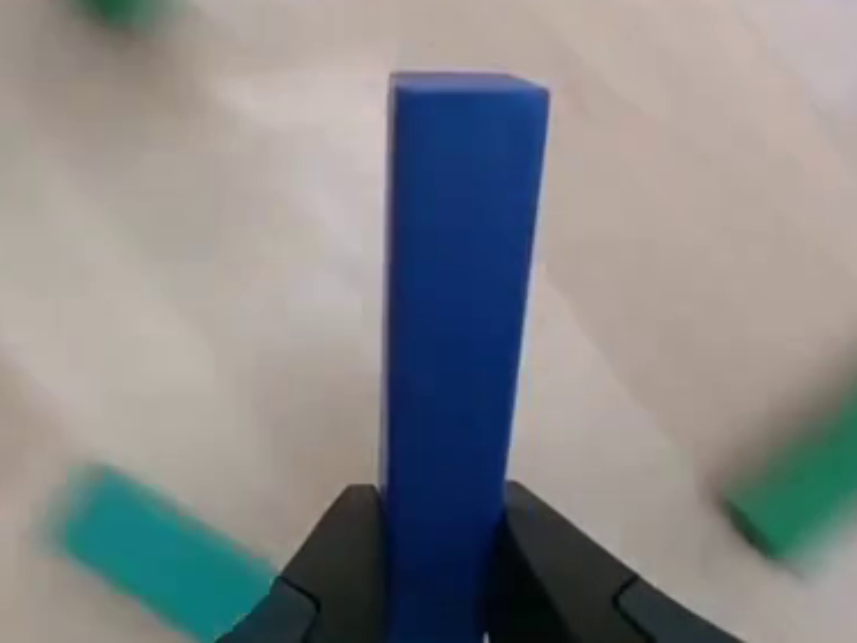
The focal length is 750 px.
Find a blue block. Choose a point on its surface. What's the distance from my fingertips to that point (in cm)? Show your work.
Where the fingertips would meet: at (443, 513), depth ≈ 10.9 cm
Blue block: at (466, 148), depth ≈ 7.4 cm
Ahead = object depth − fingertip depth = 7.4 − 10.9 = -3.5 cm
Right of the fingertips ≈ -0.1 cm
Down from the fingertips ≈ -4.2 cm
Distance = √(ahead² + right² + down²) = √((-3.5)² + (-0.1)² + (-4.2)²) = 5.5 cm
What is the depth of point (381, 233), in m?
0.217
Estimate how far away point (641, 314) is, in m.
0.217
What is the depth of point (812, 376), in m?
0.216
